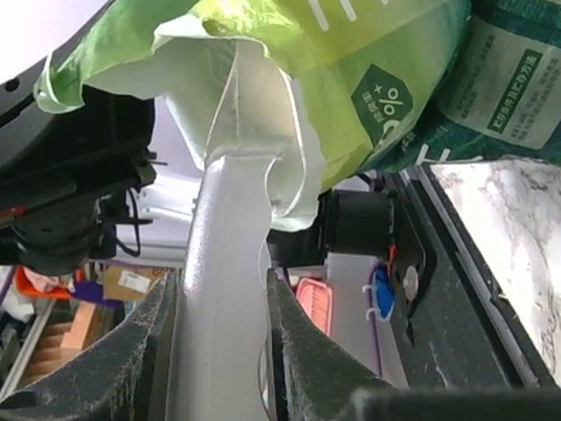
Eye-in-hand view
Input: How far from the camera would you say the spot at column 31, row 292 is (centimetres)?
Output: 258.3 centimetres
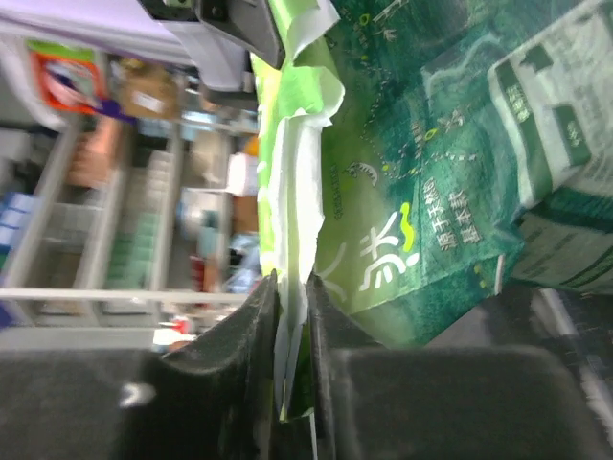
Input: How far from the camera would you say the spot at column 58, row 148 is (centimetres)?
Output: 215.9 centimetres
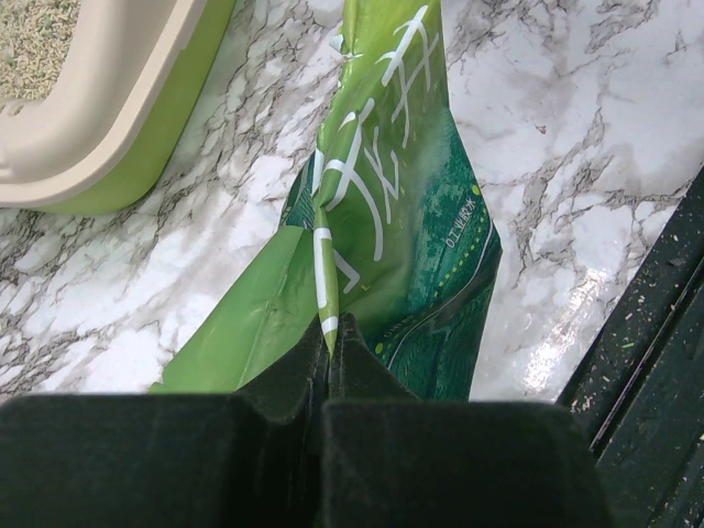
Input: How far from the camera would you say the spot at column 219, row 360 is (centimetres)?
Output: 15.8 centimetres
